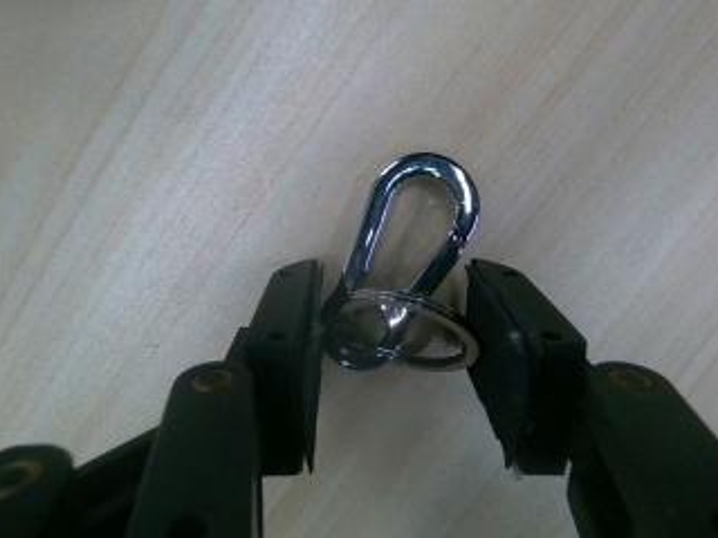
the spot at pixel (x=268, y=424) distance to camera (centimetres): 7.0
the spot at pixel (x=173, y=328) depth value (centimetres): 10.9
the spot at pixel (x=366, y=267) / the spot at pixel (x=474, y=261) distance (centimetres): 2.6
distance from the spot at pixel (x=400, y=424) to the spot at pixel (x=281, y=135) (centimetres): 7.2
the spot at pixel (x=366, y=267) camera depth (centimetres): 9.9
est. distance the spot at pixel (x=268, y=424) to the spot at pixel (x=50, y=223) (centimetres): 7.1
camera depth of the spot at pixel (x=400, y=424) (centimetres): 11.6
